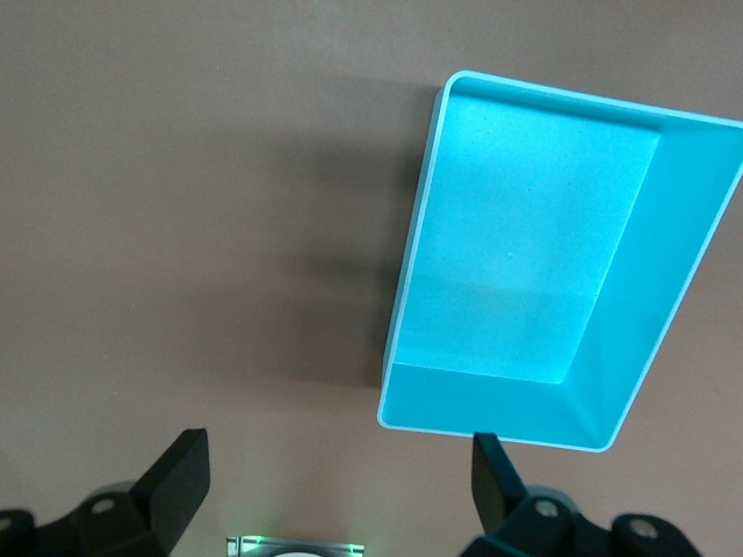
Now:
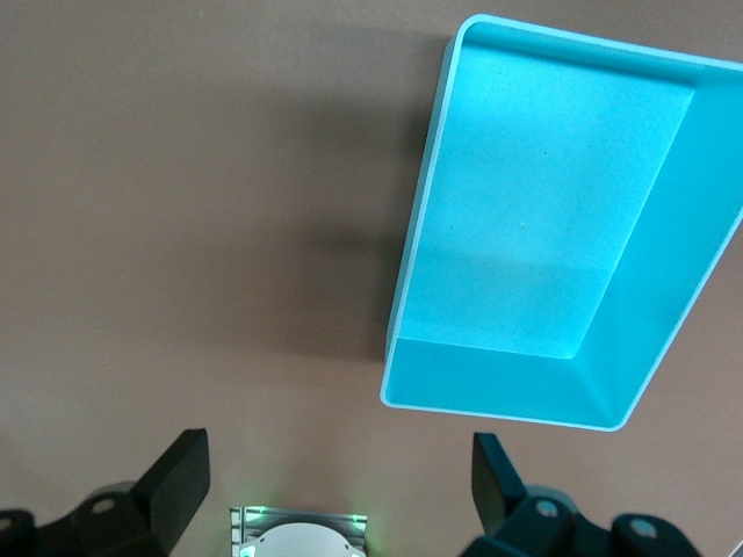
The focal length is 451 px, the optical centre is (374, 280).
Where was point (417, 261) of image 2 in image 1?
[412, 290]
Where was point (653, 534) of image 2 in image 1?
on the gripper
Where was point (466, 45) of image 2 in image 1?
[453, 95]
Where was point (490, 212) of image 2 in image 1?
[479, 244]
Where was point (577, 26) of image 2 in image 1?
[553, 78]
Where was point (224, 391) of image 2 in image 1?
[225, 418]
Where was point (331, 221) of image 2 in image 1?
[331, 252]
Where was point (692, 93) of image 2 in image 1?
[658, 137]
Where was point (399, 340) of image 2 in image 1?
[395, 365]
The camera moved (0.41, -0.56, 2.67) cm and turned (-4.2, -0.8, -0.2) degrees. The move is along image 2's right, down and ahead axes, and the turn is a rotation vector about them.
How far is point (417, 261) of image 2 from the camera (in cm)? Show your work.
Same point in image 1: (412, 290)
Lens distortion: small
Corrected for the turn = (412, 290) rotated by (4.2, 0.8, 0.2) degrees = (418, 257)
Parallax in y = 257 - 261 = -4 px, too small to triangulate
Estimated depth: about 45.7 cm
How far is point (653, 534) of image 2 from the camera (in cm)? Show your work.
Same point in image 1: it moves with the camera, so can't triangulate
Estimated depth: about 9.3 cm
